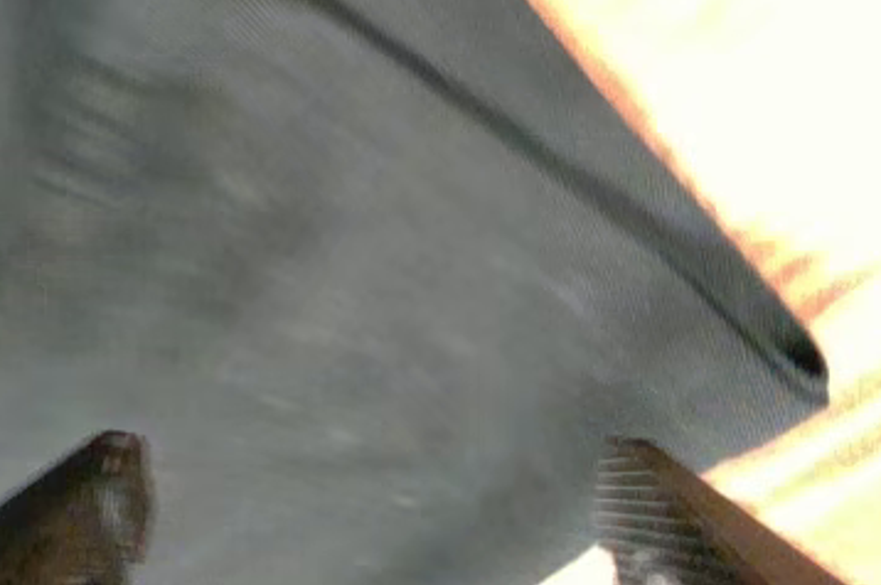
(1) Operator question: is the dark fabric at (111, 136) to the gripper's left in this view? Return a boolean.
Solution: True
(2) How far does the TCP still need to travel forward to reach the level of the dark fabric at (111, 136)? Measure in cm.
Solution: 7.5 centimetres ahead.
